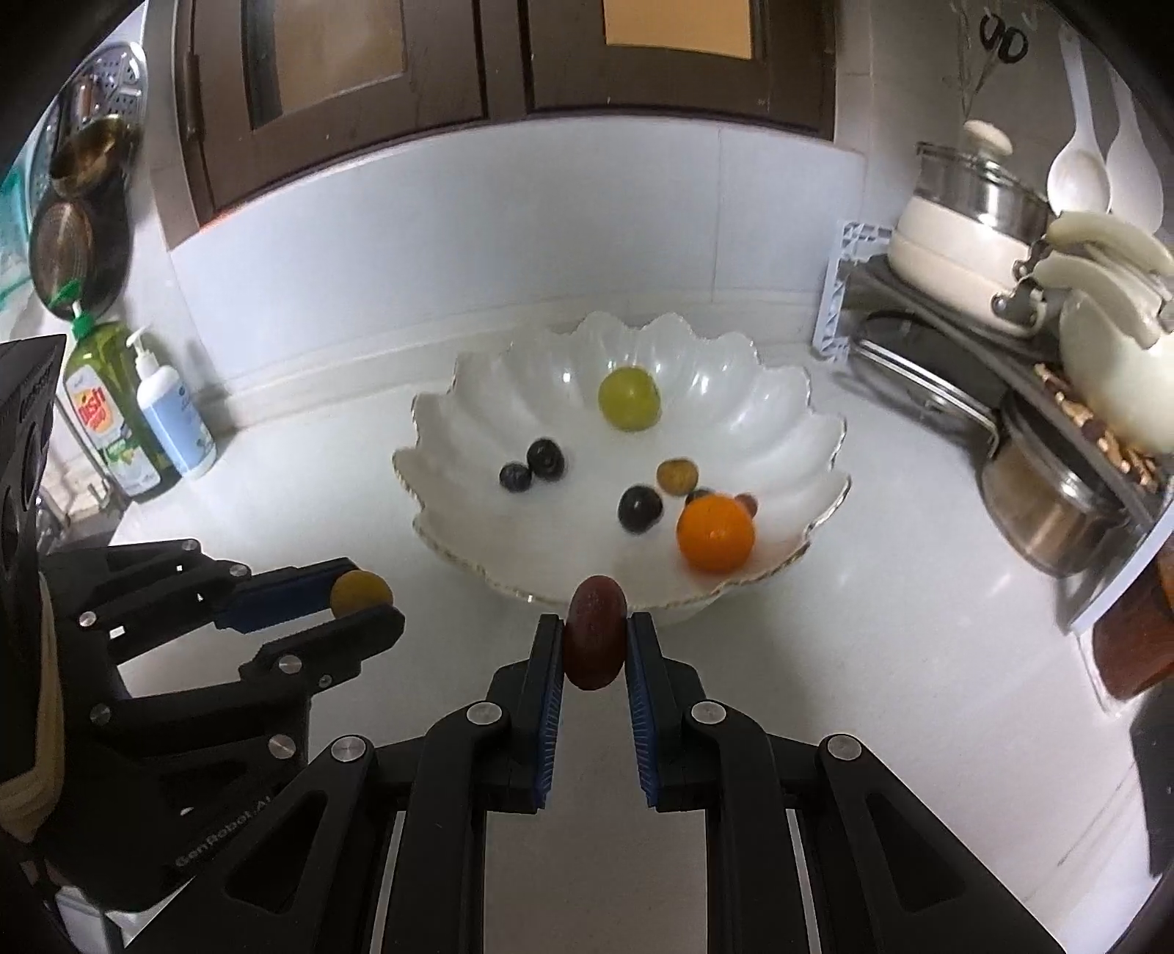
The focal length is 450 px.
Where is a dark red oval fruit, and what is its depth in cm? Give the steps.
Location: (595, 632)
Endpoints: (592, 691), (598, 576)
Size in pixels = √((598 − 592)² + (691 − 576)²) = 115 px
Actual size ≈ 3.2 cm
Distance from the camera = focal length × actual size ÷ size in pixels = 450 × 3.2 ÷ 115 = 12.5 cm
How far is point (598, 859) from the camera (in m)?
0.159
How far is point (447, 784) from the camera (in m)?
0.059
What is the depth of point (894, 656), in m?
0.215
